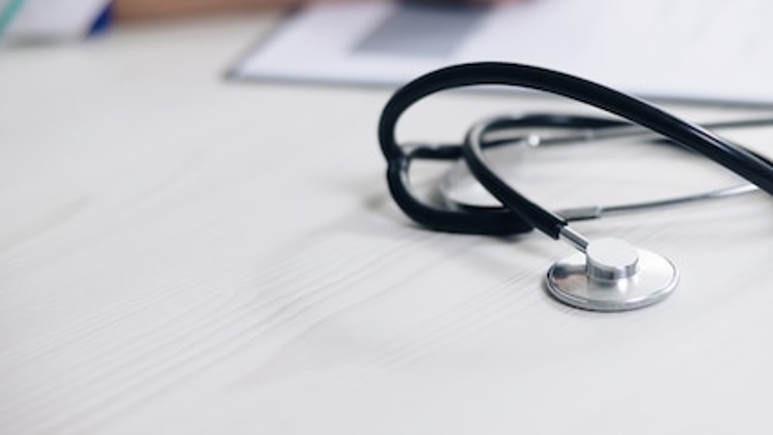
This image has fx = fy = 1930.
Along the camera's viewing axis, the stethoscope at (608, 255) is 67.2 cm out.
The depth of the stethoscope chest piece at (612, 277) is 66.6 cm.
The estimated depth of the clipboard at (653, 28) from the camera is 88.2 cm.
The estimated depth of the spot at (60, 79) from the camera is 87.9 cm.
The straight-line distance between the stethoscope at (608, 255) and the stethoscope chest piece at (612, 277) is 0.9 cm.
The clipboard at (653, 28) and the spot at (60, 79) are 27.1 cm apart.
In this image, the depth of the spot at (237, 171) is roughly 76.9 cm.
